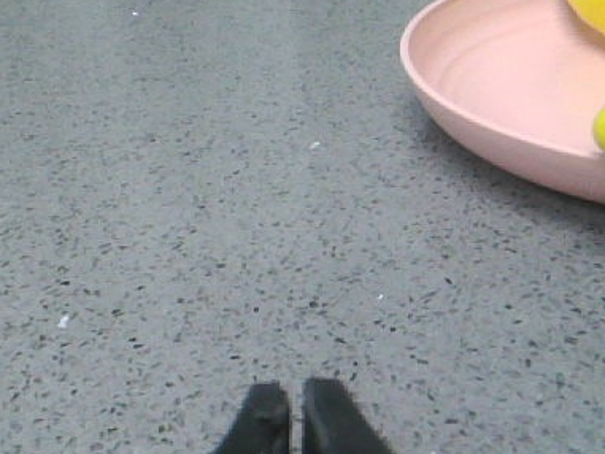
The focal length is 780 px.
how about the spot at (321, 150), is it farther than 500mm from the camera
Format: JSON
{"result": false}
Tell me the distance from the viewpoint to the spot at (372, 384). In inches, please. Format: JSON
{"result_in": 7.5}
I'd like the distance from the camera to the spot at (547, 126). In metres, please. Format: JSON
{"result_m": 0.293}
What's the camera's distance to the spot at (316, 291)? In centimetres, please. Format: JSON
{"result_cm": 22.3}
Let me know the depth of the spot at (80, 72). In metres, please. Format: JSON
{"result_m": 0.382}
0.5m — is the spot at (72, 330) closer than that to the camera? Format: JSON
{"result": true}
